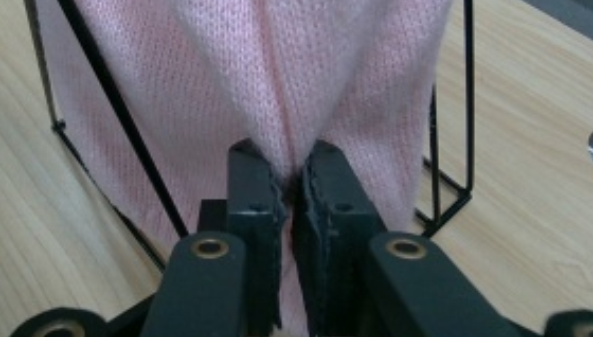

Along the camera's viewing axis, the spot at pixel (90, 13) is 9 centimeters out.
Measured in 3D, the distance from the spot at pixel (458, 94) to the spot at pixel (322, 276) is 27 centimeters.
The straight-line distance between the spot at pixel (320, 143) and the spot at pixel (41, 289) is 18 centimeters.
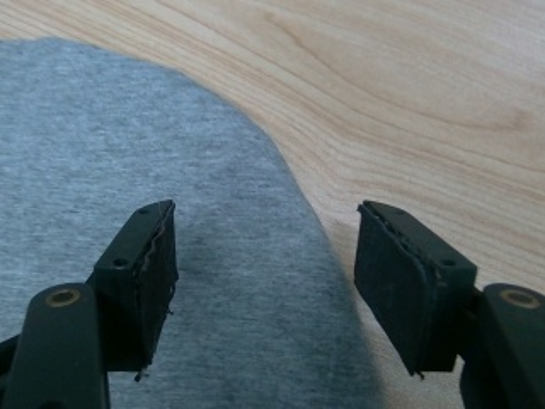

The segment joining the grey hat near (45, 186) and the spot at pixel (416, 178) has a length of 12 centimeters.
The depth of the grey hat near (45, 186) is 11 centimeters.
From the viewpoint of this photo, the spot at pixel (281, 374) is 10 centimeters away.
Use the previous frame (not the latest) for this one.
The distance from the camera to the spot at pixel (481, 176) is 29 centimeters.
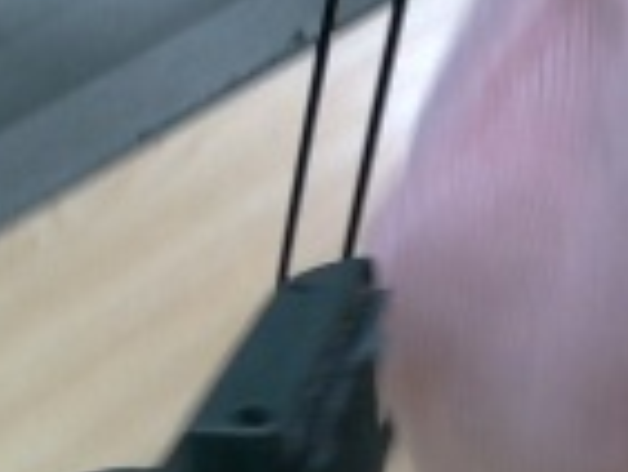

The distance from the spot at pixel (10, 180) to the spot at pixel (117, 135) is 16 centimeters.
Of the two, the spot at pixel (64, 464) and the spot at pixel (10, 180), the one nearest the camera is the spot at pixel (64, 464).
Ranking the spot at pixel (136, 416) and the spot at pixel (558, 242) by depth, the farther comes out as the spot at pixel (136, 416).
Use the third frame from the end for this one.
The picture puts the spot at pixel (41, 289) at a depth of 22 centimeters.
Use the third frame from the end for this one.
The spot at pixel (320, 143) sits 11 centimeters from the camera.
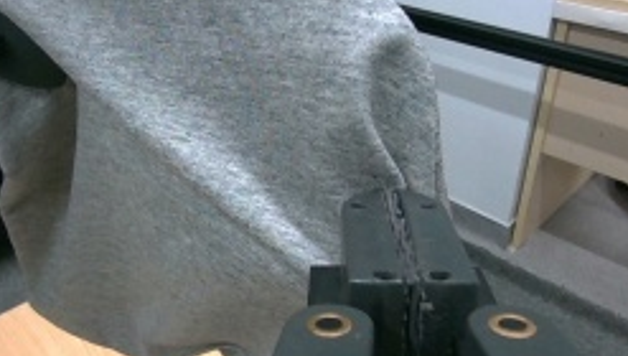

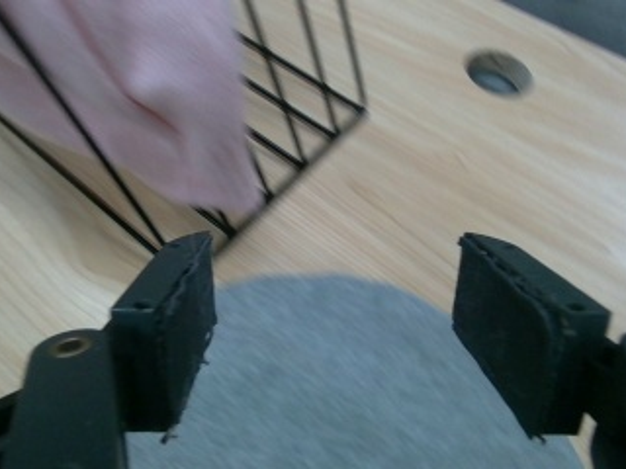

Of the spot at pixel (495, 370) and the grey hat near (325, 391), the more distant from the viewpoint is the grey hat near (325, 391).
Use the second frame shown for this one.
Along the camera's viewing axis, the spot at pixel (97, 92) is 12 centimeters out.
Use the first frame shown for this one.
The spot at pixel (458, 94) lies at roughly 32 centimeters from the camera.
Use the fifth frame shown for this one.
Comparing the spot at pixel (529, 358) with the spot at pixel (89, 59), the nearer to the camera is the spot at pixel (529, 358).
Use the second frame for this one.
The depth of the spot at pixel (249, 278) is 11 centimeters.
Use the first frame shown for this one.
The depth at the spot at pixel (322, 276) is 8 centimeters.
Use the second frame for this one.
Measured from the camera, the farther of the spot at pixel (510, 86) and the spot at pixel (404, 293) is the spot at pixel (510, 86).
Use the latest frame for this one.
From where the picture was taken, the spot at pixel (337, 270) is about 22 centimeters away.
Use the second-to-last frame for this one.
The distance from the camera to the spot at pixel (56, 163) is 21 centimeters.
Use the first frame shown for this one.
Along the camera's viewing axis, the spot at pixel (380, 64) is 10 centimeters out.
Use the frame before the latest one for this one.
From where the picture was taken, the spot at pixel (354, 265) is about 8 centimeters away.
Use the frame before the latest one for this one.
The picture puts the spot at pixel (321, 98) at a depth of 12 centimeters.
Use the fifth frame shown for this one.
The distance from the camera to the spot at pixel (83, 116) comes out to 16 centimeters.
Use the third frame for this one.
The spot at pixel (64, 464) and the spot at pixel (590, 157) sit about 27 centimeters from each other.
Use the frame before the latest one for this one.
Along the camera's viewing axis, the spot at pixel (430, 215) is 10 centimeters out.
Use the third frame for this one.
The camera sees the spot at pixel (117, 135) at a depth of 153 centimeters.
